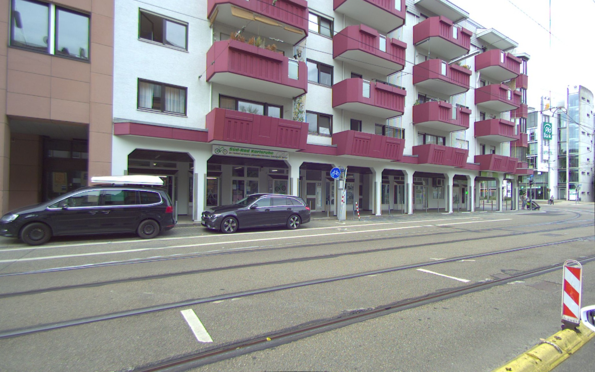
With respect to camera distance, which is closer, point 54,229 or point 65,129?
point 54,229

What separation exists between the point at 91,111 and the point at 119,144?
4.81 feet

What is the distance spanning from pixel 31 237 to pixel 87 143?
3.91 metres

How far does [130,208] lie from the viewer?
999 centimetres

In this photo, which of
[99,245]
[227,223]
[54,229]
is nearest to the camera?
[99,245]

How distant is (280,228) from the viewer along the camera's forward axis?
12461mm

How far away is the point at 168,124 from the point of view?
41.2 feet

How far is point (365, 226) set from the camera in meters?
13.3

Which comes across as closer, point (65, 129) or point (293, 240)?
point (293, 240)

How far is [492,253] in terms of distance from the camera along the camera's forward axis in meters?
7.46

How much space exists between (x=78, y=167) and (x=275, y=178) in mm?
10661

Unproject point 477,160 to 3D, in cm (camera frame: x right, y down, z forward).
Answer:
(1502, -223, 2583)

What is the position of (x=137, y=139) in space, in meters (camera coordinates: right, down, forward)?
(-6.58, -1.89, 12.38)

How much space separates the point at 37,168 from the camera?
554 inches

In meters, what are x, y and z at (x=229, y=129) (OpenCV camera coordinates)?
(-3.03, -2.45, 13.14)

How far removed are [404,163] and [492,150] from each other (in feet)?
41.6

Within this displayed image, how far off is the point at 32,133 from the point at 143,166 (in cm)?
462

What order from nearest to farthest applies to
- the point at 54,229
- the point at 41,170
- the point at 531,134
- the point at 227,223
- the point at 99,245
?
1. the point at 99,245
2. the point at 54,229
3. the point at 227,223
4. the point at 41,170
5. the point at 531,134

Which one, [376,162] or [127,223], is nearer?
[127,223]

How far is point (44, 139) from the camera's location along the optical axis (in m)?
16.3

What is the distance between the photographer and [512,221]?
15632mm

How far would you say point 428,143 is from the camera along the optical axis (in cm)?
2064

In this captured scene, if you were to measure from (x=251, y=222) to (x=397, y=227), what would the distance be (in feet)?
20.1
